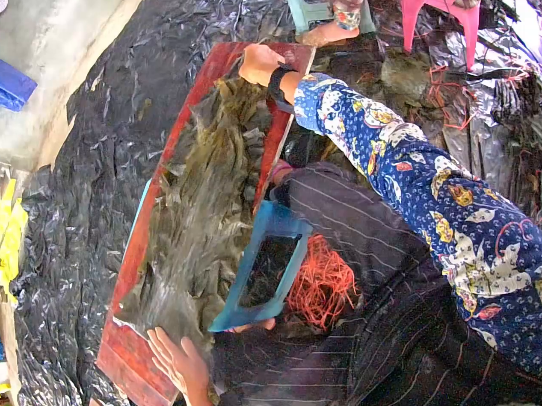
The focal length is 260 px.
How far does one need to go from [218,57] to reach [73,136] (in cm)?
149.2

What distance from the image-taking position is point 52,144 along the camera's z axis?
1442 millimetres

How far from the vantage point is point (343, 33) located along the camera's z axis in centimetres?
87.2

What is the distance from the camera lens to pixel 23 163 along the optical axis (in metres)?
1.401

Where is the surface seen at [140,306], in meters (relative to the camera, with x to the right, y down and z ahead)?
(-0.261, 0.216, 0.464)

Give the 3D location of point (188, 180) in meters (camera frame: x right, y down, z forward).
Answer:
(-0.157, -0.043, 0.485)

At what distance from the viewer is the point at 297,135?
0.898m

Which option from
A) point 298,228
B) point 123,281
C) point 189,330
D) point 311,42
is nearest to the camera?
point 189,330

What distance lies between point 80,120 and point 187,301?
166.9 centimetres

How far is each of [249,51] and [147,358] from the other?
0.649 metres

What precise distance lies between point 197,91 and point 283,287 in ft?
1.844

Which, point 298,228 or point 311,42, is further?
point 311,42

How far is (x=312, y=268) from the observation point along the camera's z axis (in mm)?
831

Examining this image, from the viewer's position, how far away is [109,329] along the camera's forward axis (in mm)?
492

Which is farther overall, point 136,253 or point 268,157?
point 136,253

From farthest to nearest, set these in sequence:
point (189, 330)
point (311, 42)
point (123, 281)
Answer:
point (311, 42)
point (123, 281)
point (189, 330)

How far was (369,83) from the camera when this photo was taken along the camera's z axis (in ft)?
2.810

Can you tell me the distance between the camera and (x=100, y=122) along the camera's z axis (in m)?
1.298

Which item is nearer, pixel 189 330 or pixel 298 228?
pixel 189 330

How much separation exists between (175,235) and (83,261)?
3.495 feet

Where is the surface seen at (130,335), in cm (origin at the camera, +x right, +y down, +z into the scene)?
(-30.2, 30.0, 47.3)

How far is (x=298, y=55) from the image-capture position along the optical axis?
0.475m

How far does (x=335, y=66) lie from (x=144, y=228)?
2.925ft
